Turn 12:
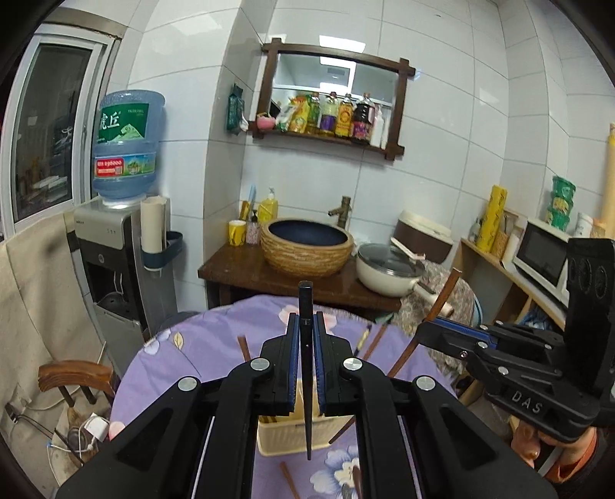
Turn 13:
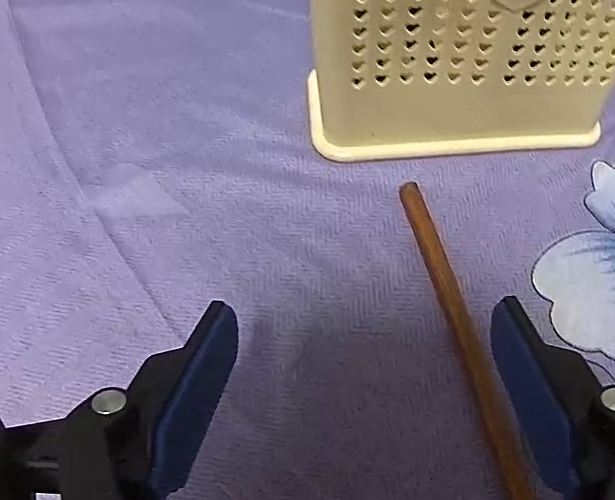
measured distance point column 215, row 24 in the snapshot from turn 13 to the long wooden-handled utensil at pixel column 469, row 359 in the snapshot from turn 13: 22.1 centimetres
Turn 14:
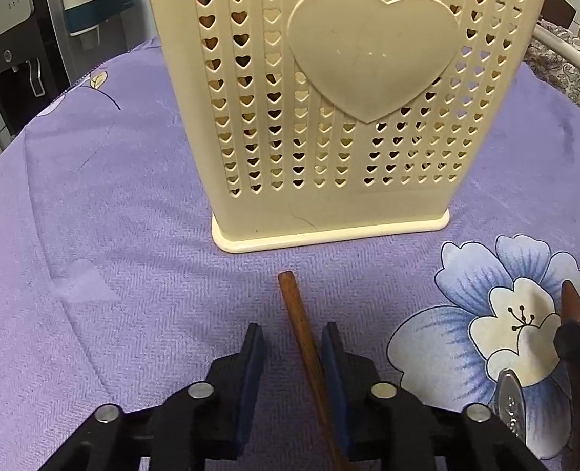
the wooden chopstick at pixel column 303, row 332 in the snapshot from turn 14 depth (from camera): 12.7 centimetres
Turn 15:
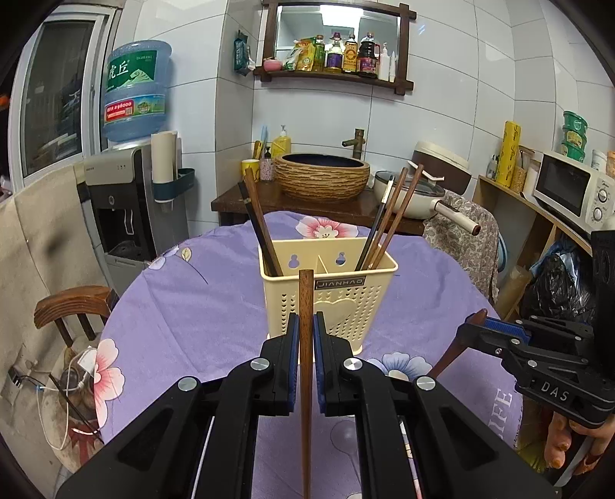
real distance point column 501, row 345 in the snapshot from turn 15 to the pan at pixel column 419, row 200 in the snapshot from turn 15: 71.1 centimetres
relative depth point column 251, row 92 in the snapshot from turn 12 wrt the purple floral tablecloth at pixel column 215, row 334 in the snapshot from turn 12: 40.8 centimetres
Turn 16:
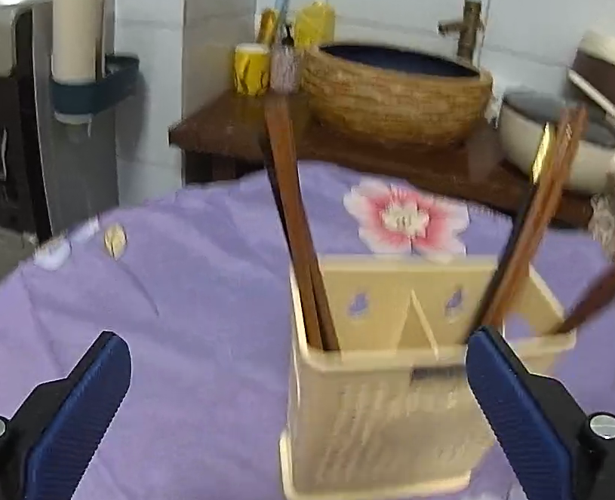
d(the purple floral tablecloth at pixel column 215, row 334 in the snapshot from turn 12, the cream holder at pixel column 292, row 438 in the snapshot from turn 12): 34.5 centimetres
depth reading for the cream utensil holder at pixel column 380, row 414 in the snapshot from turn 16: 21.7 centimetres
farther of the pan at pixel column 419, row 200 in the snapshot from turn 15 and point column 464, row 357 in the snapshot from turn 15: the pan at pixel column 419, row 200 in the snapshot from turn 15
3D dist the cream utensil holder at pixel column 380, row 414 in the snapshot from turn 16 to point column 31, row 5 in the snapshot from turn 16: 72.6 centimetres
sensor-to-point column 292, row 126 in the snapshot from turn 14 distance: 10.6 centimetres
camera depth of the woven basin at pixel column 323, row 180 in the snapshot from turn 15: 77.5 centimetres
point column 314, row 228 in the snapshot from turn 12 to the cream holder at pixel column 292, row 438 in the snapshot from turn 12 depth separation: 86.0 centimetres
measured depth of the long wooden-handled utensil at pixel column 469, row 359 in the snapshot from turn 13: 14.3 centimetres
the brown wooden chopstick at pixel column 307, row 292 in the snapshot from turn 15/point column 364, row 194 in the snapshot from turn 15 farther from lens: point column 364, row 194 in the snapshot from turn 15
